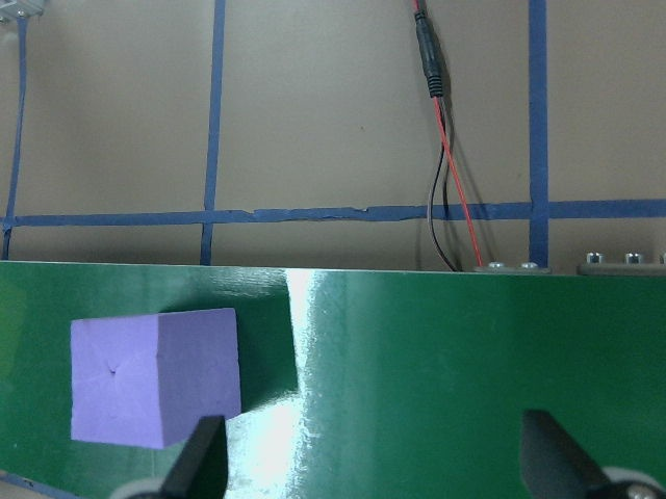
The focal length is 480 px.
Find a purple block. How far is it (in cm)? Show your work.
Position in the image: (149, 373)
Endpoints: (71, 385), (239, 376)
Span in pixels = sqrt((239 - 71)**2 + (385 - 376)**2) = 168 px
True span ~ 8.8 cm
Distance = focal length * true span / span in pixels = 480 * 8.8 / 168 = 25.1 cm
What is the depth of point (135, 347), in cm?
23.7
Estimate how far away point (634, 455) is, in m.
0.194
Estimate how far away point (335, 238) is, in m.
0.330
